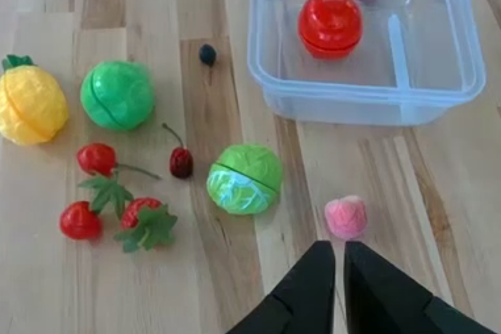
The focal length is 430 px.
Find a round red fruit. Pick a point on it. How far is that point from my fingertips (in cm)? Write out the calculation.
Where the fingertips would meet: pixel (346, 264), depth ≈ 11.0 cm
Round red fruit: pixel (80, 224), depth ≈ 28.4 cm
Forward = object depth - fingertip depth = 28.4 - 11.0 = 17.4 cm
Right of the fingertips ≈ -16.2 cm
Down from the fingertips ≈ 0.4 cm
Distance = √(forward² + right² + down²) = √(17.4² + (-16.2)² + 0.4²) = 23.8 cm
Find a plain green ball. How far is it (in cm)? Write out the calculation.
Pixel: (117, 92)
Opposite edges: (117, 61), (117, 129)
Size in the image = 129 - 61 = 68 px
Actual size ≈ 4.9 cm
Distance = focal length × actual size / size in the image = 430 × 4.9 / 68 = 31.0 cm
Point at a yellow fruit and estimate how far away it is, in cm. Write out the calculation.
Pixel: (28, 101)
Opposite edges: (2, 135), (48, 74)
Size in the image = √((48 - 2)² + (135 - 74)²) = 76 px
Actual size ≈ 5.3 cm
Distance = focal length × actual size / size in the image = 430 × 5.3 / 76 = 30.0 cm
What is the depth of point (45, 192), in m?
0.303
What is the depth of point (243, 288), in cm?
29.3
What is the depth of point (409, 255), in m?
0.317
